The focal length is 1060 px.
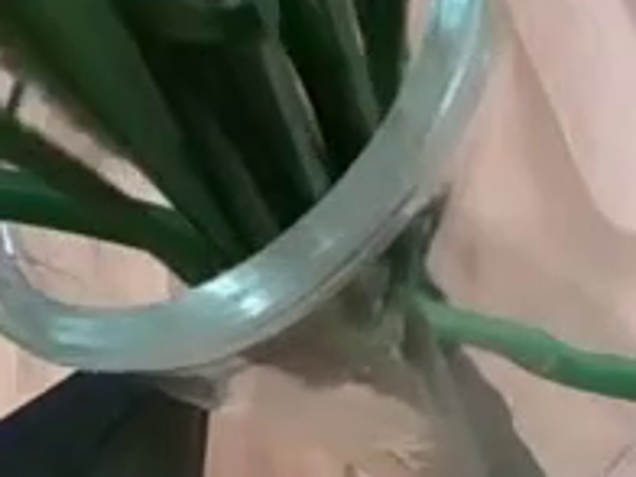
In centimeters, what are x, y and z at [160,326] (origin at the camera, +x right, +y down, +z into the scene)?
(-1.1, 0.6, 7.4)

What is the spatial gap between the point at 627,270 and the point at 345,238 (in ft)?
0.468

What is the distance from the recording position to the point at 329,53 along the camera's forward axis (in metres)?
0.075

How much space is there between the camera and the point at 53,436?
0.078 metres

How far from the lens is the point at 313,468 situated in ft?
0.733

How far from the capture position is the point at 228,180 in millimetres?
74

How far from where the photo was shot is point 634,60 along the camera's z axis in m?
0.229

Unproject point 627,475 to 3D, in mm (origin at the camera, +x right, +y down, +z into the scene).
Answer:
(55, 42, 185)

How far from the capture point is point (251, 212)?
0.077 meters

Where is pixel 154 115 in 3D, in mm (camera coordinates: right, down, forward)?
(-10, -8, 68)

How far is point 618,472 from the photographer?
0.610 feet

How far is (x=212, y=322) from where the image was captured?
0.241ft

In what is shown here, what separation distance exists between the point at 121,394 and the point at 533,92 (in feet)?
0.572

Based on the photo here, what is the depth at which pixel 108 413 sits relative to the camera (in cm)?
8.1
